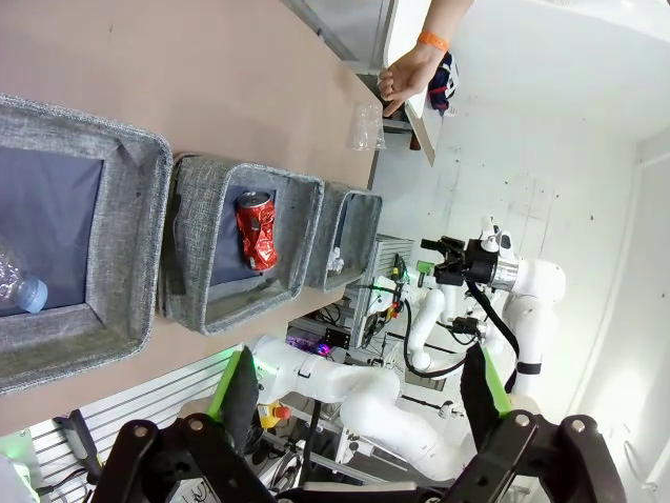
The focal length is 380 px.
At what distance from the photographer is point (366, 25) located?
7.627 ft

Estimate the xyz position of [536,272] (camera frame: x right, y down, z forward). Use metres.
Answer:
(0.431, 0.043, 0.736)

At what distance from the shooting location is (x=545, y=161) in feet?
10.392

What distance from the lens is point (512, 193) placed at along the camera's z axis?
331.0 cm

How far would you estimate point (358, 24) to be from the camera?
7.717 feet

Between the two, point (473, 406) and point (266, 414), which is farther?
point (266, 414)

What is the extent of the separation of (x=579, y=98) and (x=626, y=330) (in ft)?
6.377

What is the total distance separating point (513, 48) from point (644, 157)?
175.7 centimetres

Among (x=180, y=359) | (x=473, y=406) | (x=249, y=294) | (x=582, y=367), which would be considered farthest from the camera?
(x=582, y=367)

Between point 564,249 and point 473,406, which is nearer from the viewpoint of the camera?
point 473,406

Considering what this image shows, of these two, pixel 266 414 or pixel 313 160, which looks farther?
pixel 266 414

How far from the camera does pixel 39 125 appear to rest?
252 millimetres

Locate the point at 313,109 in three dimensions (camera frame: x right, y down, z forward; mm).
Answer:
(-42, -281, 723)

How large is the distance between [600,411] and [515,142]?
8.431 ft

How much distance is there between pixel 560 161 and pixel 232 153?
3505mm

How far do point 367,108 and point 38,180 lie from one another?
2.790ft

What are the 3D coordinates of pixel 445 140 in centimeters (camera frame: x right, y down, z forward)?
(107.7, -108.7, 351.5)

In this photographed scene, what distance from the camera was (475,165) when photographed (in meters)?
3.422

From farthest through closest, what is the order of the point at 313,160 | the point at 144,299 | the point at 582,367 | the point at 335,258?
1. the point at 582,367
2. the point at 335,258
3. the point at 313,160
4. the point at 144,299

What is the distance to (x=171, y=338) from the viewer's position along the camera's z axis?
0.507 m

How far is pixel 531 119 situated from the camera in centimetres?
317.1

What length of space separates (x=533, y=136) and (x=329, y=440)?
317.1cm

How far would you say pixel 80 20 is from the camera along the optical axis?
258mm
